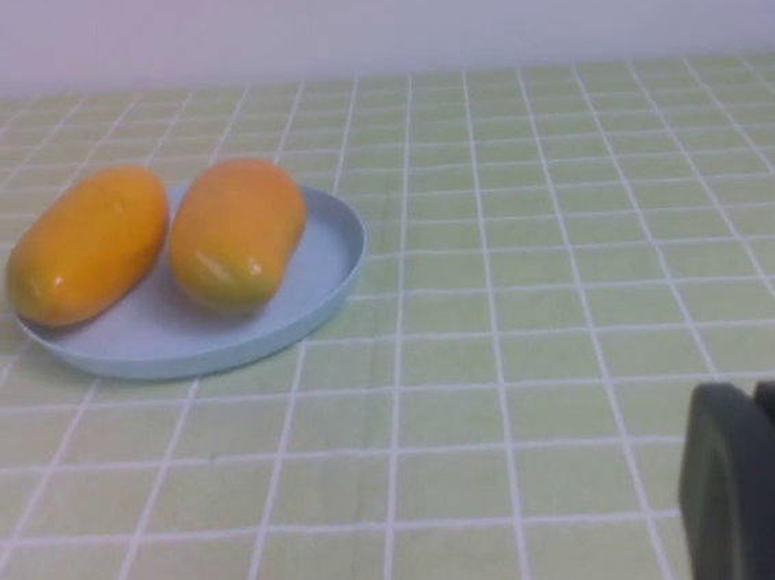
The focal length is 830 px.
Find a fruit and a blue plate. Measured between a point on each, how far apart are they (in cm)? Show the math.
Fruit: at (96, 241), depth ≈ 42.1 cm
Blue plate: at (156, 334), depth ≈ 43.3 cm
Offset in the image plane ≈ 5.4 cm
Depth offset = 43.3 − 42.1 = 1.2 cm
Total distance = √(offset in the image plane² + depth offset²) = √(5.4² + 1.2²) = 5.5 cm
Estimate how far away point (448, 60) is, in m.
0.749
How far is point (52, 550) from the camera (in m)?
0.319
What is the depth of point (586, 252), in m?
0.480
